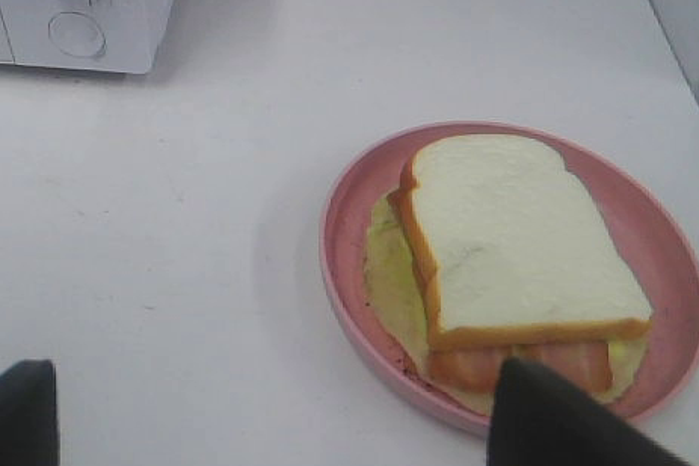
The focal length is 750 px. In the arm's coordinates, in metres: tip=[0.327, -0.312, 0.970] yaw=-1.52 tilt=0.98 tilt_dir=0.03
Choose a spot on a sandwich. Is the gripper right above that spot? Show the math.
Sandwich: at (520, 255)
Where the gripper would land: below the image
Error right in the image ≈ 0.135 m
Error up in the image ≈ 0.160 m
Image right, in the arm's axes = (cos(yaw), sin(yaw)) = (cos(-1.52), sin(-1.52)) = (0.051, -0.999)
Image up, in the arm's axes = (-sin(yaw), cos(yaw)) = (0.999, 0.051)
Move = error right * image right + error up * image up = 0.135 * (0.051, -0.999) + 0.160 * (0.999, 0.051) = (0.167, -0.127) m
Target = tip + move = (0.327, -0.312) + (0.167, -0.127) = (0.494, -0.439) m
Distance to move = sqrt(0.167^2 + (-0.127)^2) = 0.210 m
Lined up (within 0.02 m)? 0.210 >= 0.02, so no
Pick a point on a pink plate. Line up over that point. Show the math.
Pink plate: at (678, 278)
Where the gripper would land: below the image
Error right in the image ≈ 0.235 m
Error up in the image ≈ 0.168 m
Image right, in the arm's axes = (cos(yaw), sin(yaw)) = (cos(-1.52), sin(-1.52)) = (0.051, -0.999)
Image up, in the arm's axes = (-sin(yaw), cos(yaw)) = (0.999, 0.051)
Move = error right * image right + error up * image up = 0.235 * (0.051, -0.999) + 0.168 * (0.999, 0.051) = (0.180, -0.226) m
Target = tip + move = (0.327, -0.312) + (0.180, -0.226) = (0.507, -0.538) m
Distance to move = sqrt(0.180^2 + (-0.226)^2) = 0.289 m
Lined up before moving (within 0.02 m)? 0.289 >= 0.02, so no
